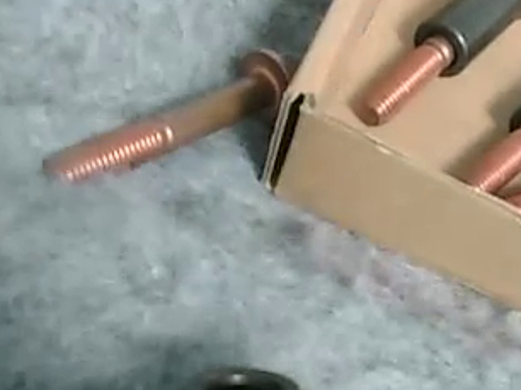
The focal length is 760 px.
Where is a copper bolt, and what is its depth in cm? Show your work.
Pixel: (133, 145)
Edges: (66, 180), (286, 66)
Size in pixels = sqrt((286 - 66)^2 + (180 - 66)^2) = 248 px
Real size: about 6.6 cm
Distance from the camera = focal length * real size / size in pixels = 760 * 6.6 / 248 = 20.2 cm
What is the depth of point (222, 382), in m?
0.129
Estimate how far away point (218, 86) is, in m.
0.213
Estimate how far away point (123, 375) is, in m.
0.173
